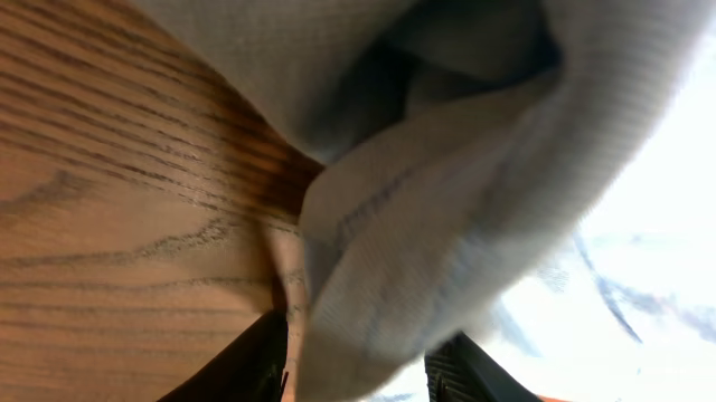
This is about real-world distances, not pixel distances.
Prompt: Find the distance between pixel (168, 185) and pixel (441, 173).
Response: about 2.1 inches

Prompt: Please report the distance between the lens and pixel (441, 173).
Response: about 2.5 inches

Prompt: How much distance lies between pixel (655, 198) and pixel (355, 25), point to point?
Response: about 3.1 inches

